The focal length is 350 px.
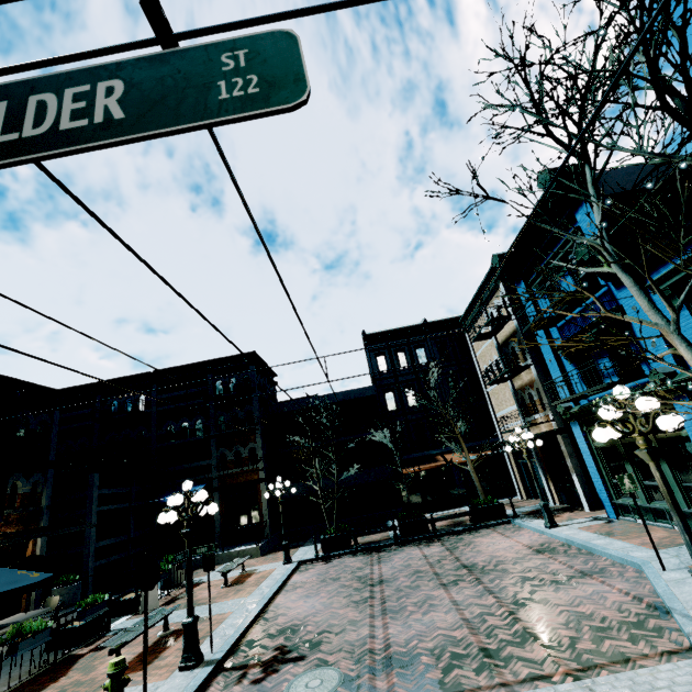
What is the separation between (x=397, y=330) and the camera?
92.4ft

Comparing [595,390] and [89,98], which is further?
[595,390]

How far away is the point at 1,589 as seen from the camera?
873cm

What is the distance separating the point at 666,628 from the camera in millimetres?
5748

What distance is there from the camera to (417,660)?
6.22 metres

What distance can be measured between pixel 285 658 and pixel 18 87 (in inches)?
374

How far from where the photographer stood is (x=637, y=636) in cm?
569

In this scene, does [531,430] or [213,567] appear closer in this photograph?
[213,567]

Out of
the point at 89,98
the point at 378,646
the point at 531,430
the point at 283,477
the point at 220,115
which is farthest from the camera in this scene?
the point at 283,477

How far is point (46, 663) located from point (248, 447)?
46.9 ft

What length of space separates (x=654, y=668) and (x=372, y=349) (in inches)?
939

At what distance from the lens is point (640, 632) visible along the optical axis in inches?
228

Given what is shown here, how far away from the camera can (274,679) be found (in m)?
6.54

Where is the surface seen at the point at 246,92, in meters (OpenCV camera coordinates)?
(-0.39, -0.99, 1.37)

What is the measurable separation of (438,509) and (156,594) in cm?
1723

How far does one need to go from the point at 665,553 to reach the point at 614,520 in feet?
14.2

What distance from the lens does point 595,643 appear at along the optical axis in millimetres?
5732

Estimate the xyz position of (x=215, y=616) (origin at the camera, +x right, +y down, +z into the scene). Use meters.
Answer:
(-3.84, 8.00, 10.37)

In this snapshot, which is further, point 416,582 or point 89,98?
point 416,582

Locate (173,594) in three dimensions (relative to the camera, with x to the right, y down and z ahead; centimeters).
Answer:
(-696, 1003, 1413)

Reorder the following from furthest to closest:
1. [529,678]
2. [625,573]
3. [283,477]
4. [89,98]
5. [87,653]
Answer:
[283,477], [87,653], [625,573], [529,678], [89,98]

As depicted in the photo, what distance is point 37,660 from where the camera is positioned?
9.51m

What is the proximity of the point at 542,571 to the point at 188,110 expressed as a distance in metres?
12.0
